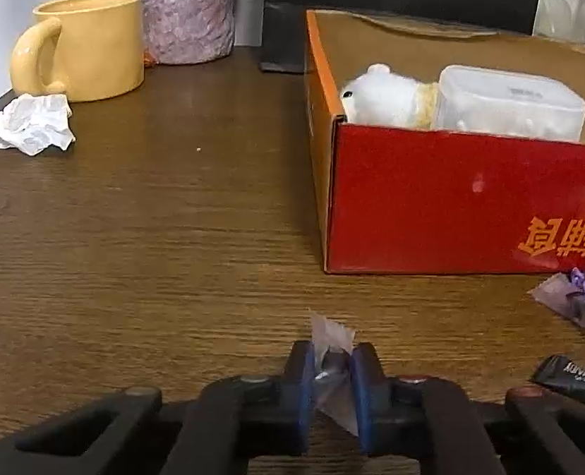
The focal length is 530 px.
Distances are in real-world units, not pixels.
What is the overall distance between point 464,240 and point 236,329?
103 millimetres

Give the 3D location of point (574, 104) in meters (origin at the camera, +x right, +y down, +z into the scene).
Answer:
(0.121, -0.058, 0.201)

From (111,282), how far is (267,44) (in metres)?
0.317

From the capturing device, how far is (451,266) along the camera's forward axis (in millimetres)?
229

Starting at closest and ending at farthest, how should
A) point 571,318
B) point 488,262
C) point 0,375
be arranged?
point 0,375 < point 571,318 < point 488,262

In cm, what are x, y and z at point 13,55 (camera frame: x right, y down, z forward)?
(-20.7, -13.1, 33.3)

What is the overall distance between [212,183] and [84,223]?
76 millimetres

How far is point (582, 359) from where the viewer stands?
18.9 centimetres

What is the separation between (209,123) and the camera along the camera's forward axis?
0.370 meters

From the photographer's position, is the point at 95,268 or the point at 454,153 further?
the point at 95,268

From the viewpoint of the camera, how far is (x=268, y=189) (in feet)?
0.961

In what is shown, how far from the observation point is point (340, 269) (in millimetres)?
229

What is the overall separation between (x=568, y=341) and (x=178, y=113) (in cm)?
30.6

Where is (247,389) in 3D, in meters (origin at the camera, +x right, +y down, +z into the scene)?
(-0.009, 0.030, 0.101)

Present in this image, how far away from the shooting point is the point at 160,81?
45.0 cm

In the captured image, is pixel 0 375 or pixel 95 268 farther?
pixel 95 268

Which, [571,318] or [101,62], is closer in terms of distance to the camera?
[571,318]

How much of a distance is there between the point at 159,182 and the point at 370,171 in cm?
14.3

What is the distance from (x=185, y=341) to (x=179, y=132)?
0.647ft

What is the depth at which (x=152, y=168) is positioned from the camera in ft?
1.017

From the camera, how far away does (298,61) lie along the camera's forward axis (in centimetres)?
46.9

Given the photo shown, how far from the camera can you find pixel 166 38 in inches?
18.53

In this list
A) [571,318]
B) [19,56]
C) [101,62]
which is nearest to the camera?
[571,318]
